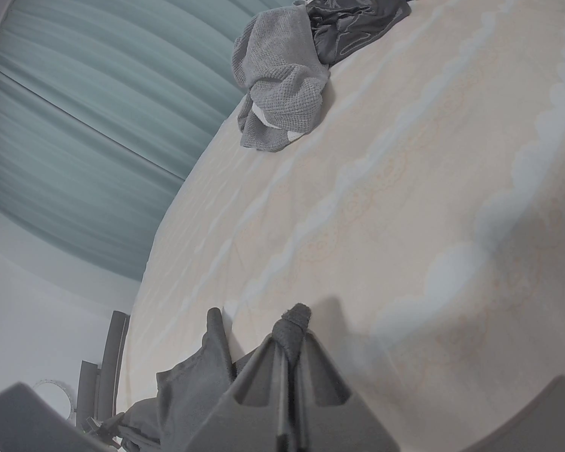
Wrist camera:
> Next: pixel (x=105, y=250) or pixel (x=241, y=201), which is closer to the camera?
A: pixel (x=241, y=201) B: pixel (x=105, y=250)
A: pixel (x=241, y=201)
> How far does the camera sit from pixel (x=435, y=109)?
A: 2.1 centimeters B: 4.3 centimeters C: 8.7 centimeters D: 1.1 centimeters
C: 8.7 centimeters
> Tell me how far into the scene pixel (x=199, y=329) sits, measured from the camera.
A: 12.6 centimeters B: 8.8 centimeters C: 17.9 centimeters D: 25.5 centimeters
C: 17.9 centimeters
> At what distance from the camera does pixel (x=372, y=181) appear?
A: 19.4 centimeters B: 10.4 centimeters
B: 10.4 centimeters
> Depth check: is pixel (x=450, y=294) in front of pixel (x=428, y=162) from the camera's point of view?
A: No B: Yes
B: Yes
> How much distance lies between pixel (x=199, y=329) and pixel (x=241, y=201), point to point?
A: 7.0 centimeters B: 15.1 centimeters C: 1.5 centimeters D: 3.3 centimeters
B: 15.1 centimeters
